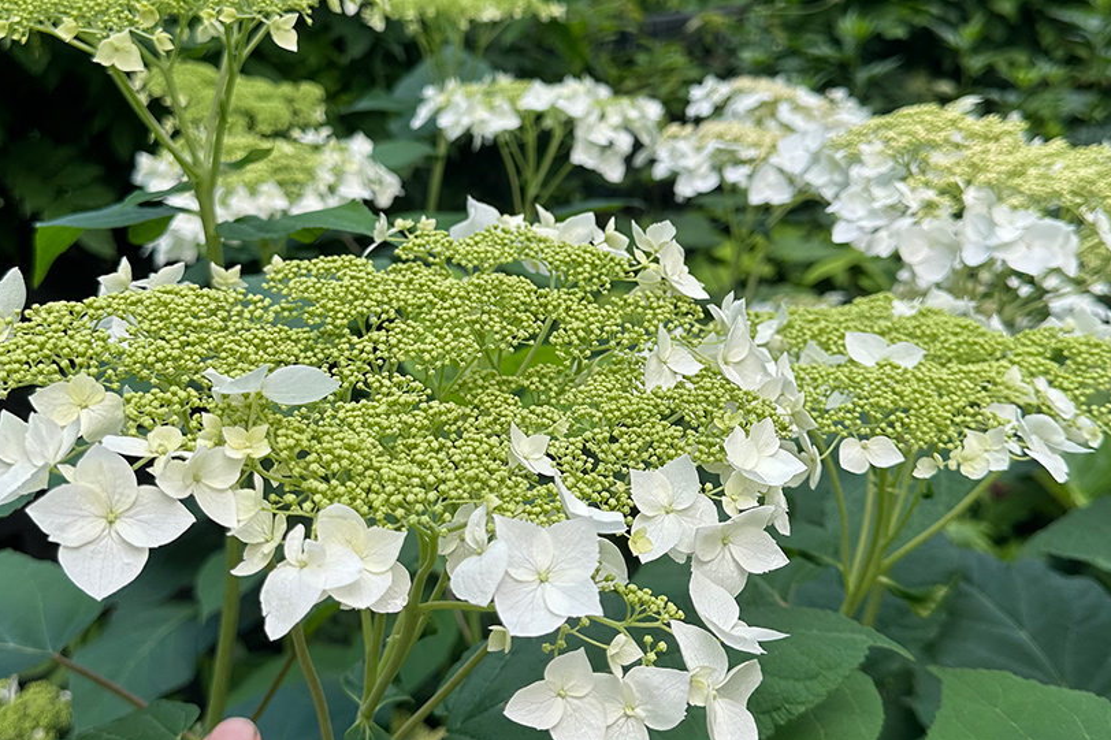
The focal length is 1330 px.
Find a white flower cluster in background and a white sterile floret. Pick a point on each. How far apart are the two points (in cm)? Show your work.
White flower cluster in background: at (271, 197), depth ≈ 61.4 cm
White sterile floret: at (107, 523), depth ≈ 30.4 cm
Gap in the image plane ≈ 14.9 cm
Depth gap = 61.4 - 30.4 = 31.0 cm
Distance = √(gap in the image plane² + depth gap²) = √(14.9² + 31.0²) = 34.4 cm
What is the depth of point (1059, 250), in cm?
46.1
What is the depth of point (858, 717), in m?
0.362
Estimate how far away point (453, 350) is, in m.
0.329
